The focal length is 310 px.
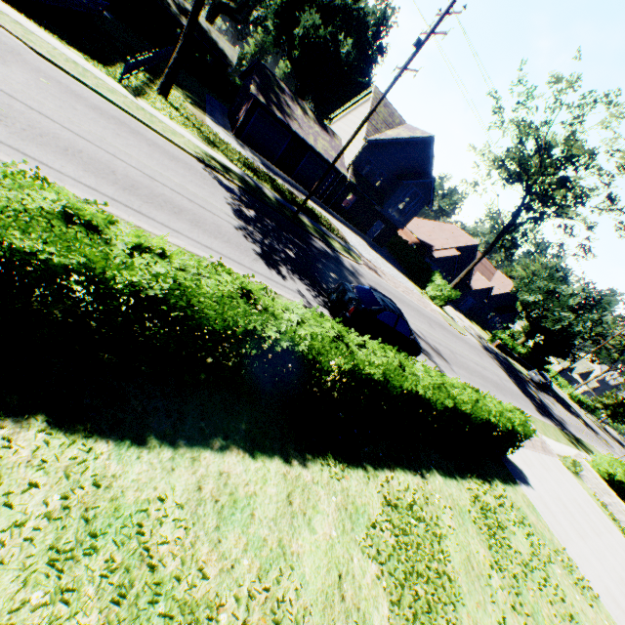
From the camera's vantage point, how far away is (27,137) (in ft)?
24.2

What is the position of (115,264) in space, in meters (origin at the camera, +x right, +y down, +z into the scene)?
(-2.35, -0.58, 3.73)

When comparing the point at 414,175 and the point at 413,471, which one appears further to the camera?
the point at 414,175

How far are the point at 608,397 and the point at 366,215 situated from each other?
55746 millimetres

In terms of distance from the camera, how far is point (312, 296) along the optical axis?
11.9 meters

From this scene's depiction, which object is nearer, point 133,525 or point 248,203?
point 133,525

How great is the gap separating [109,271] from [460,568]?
27.4 ft

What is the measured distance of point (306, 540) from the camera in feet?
15.3

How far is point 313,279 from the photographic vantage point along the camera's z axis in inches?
524

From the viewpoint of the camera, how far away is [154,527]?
356cm

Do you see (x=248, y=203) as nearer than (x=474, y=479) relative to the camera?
No

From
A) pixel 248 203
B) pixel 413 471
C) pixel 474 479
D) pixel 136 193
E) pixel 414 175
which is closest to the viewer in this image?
pixel 413 471

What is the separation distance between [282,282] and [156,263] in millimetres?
6584

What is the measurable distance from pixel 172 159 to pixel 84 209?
10.2 meters

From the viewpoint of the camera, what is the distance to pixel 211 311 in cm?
439

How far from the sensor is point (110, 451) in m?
3.84

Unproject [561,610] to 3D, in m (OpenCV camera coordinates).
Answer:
(6.07, 7.29, 7.64)

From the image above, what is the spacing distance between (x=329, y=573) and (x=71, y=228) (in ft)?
19.5

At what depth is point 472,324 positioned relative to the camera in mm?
42062

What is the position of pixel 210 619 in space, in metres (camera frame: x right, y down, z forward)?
(-1.08, 3.25, 3.30)

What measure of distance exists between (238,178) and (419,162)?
22575 mm

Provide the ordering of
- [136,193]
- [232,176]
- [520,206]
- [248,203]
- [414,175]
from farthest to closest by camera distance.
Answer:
[414,175]
[520,206]
[232,176]
[248,203]
[136,193]

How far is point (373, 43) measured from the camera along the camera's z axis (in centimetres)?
5878
